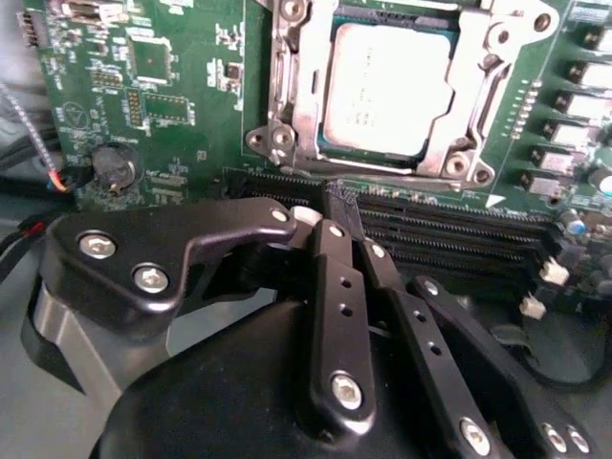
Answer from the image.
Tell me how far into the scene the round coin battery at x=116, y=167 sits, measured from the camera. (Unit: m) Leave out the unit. 0.17
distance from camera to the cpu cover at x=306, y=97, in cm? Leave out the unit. 14
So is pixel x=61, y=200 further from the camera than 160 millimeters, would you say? Yes.
